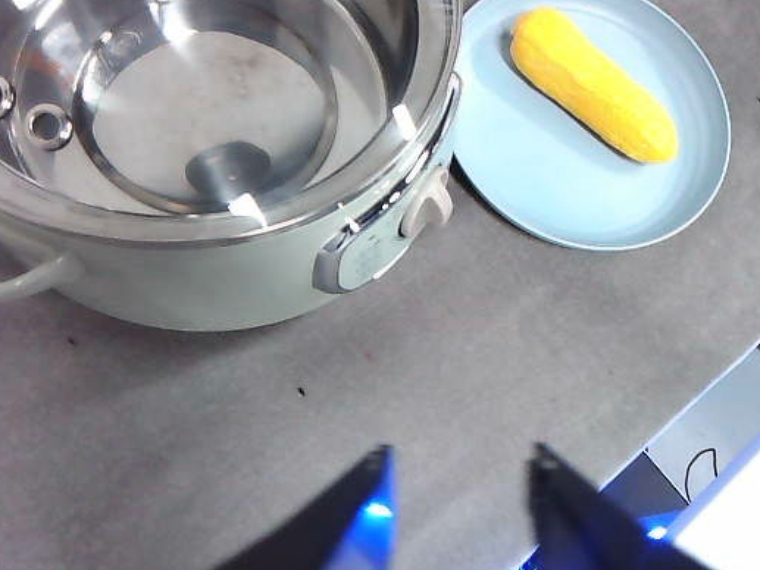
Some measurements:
1. Is the lid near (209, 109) closer to the image's right edge than to its left edge?
no
2. Were the wrist camera rolled upside down about its lens axis, would the lid show up to the left or right of the yellow corn?
right
